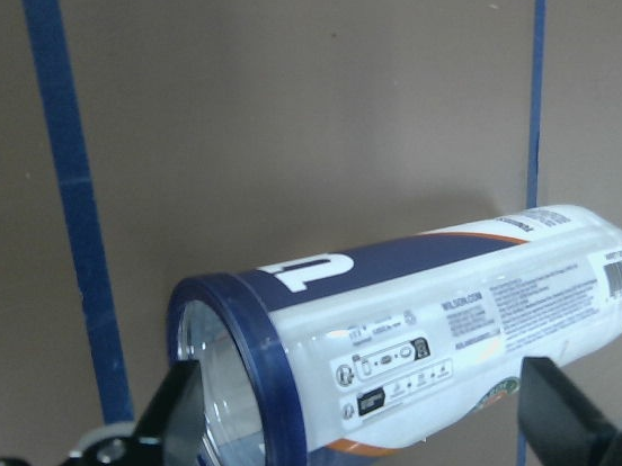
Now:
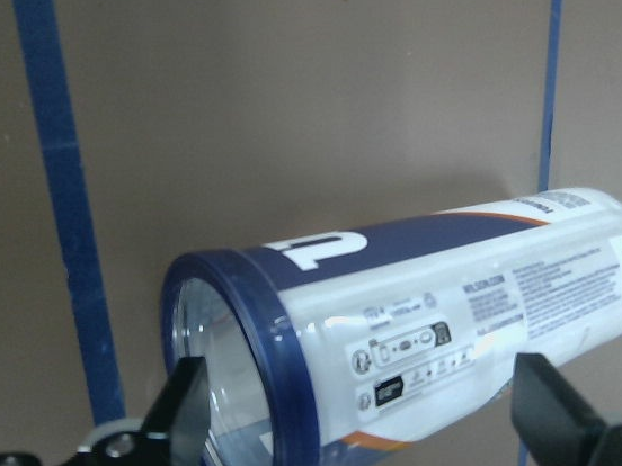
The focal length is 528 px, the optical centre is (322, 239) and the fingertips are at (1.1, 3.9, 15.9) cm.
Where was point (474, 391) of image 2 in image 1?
[455, 401]
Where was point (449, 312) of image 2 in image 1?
[427, 328]
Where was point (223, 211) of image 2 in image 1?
[223, 237]
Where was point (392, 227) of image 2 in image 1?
[378, 249]
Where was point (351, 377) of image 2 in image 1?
[335, 389]
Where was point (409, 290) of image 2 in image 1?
[391, 309]
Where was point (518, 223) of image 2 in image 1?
[499, 242]
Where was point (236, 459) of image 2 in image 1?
[235, 465]
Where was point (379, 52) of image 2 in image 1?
[367, 82]
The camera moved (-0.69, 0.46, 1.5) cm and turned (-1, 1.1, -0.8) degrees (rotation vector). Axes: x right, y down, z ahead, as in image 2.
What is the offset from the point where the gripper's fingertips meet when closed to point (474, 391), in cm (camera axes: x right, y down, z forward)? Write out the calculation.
Match in image 1: (455, 401)
Lens distortion: small
Corrected for the turn = (455, 401) rotated by (1, -1.1, 0.8) degrees = (441, 392)
Parallax in x = 441 − 474 = -33 px
Pixels from centre = 441 − 322 = 119 px
Depth = (focal length × move right − pixels from centre × move ahead) ÷ parallax = (528 × (-0.69) − 119 × 1.5) ÷ (-33) = (-364.32 − 178.5) ÷ (-33) = -542.82 ÷ (-33) = 16.4 cm
Right of the camera = (x − centre x) × depth ÷ focal length = (474 − 322) × 16.4 ÷ 528 = 4.7 cm
Down from the camera = (y − centre y) × depth ÷ focal length = (391 − 239) × 16.4 ÷ 528 = 4.7 cm
Offset = (right, down, depth) − fingertips = (4.7, 4.7, 16.4) − (1.1, 3.9, 15.9) = (3.6, 0.8, 0.5) cm
Would closing now pinch that exact spot? maybe
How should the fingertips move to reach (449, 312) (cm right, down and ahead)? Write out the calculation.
Match in image 1: (427, 328)
Lens distortion: small
Corrected for the turn = (427, 328) rotated by (1, -1.1, 0.8) degrees = (415, 320)
Parallax in x = 415 − 449 = -34 px
Pixels from centre = 415 − 322 = 93 px
Depth = (focal length × move right − pixels from centre × move ahead) ÷ parallax = (528 × (-0.69) − 93 × 1.5) ÷ (-34) = (-364.32 − 139.5) ÷ (-34) = -503.82 ÷ (-34) = 14.8 cm
Right of the camera = (x − centre x) × depth ÷ focal length = (449 − 322) × 14.8 ÷ 528 = 3.6 cm
Down from the camera = (y − centre y) × depth ÷ focal length = (312 − 239) × 14.8 ÷ 528 = 2.0 cm
Offset = (right, down, depth) − fingertips = (3.6, 2.0, 14.8) − (1.1, 3.9, 15.9) = (2.5, -1.9, -1.1) cm
Would closing now pinch that exact spot? no
